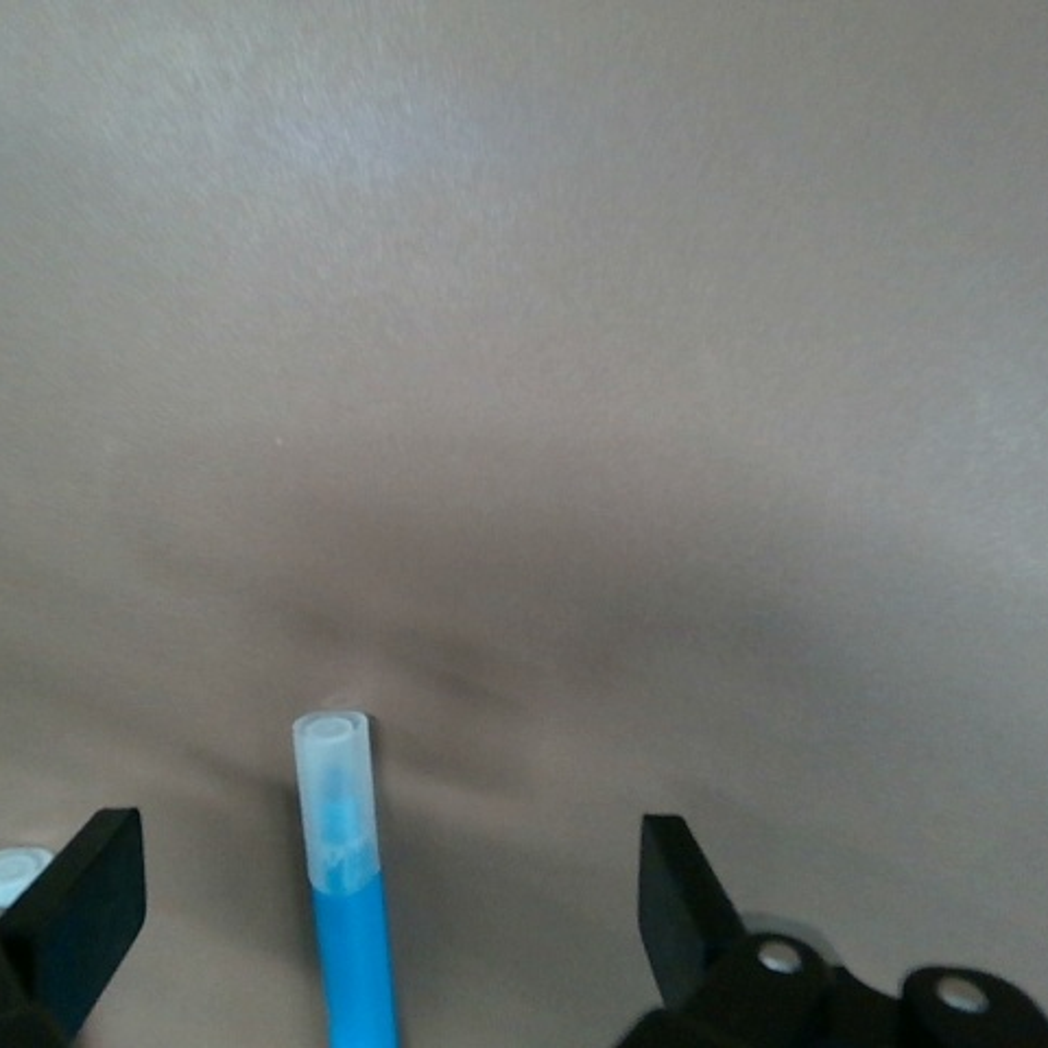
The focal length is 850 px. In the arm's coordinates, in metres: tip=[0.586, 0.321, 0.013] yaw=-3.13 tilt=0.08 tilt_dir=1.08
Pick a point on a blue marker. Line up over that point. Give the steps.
Blue marker: pixel (350, 896)
Spot straight below the gripper: (409, 790)
Gap right in the picture ≈ -0.012 m
Gap up in the picture ≈ -0.019 m
Picture right, in the arm's axes = (cos(yaw), sin(yaw)) = (cos(-3.13), sin(-3.13)) = (-1.000, -0.012)
Picture up, in the arm's axes = (-sin(yaw), cos(yaw)) = (0.012, -1.000)
Move = gap right * picture right + gap up * picture up = -0.012 * (-1.000, -0.012) + (-0.019) * (0.012, -1.000) = (0.012, 0.019) m
Target = tip + move = (0.586, 0.321) + (0.012, 0.019) = (0.598, 0.340) m
Distance to move = sqrt(0.012^2 + 0.019^2) = 0.022 m
Lined up before the move (within 0.02 m)? 0.022 >= 0.02, so no
